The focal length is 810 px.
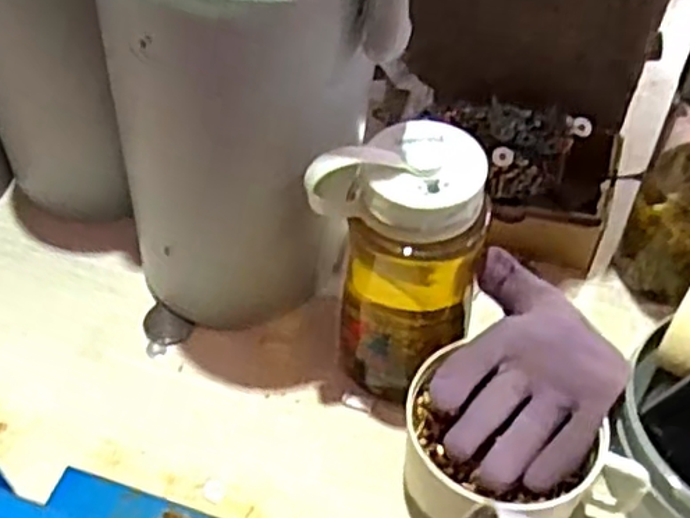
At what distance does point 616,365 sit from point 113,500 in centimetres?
30.9

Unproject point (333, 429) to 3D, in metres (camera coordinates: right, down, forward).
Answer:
(-0.008, 0.113, 0.541)

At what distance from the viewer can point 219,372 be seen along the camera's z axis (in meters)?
0.568

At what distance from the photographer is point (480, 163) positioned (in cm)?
43.3

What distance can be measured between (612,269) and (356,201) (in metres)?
0.265

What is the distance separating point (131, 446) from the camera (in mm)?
528

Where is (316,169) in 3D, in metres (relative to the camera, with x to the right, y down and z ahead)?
(-0.015, -0.047, 0.424)

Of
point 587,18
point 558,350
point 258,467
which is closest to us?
point 558,350

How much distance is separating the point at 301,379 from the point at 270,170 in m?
0.160

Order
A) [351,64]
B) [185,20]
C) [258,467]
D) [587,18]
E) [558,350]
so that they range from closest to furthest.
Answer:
[185,20]
[351,64]
[558,350]
[258,467]
[587,18]

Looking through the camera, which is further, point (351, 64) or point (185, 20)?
point (351, 64)

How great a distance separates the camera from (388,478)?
51.7cm

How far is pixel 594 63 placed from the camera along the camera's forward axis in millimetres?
612

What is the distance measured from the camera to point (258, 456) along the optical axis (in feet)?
1.744

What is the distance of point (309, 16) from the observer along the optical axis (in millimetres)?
387

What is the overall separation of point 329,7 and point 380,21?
2.6 centimetres

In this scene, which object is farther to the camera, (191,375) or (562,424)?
(191,375)

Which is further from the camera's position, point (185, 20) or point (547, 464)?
point (547, 464)

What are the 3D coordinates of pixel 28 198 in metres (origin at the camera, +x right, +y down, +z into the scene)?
(-0.267, -0.051, 0.668)

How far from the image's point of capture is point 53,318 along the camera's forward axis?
0.589 m

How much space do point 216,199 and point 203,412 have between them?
148 mm

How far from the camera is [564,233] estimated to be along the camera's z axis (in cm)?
59.5
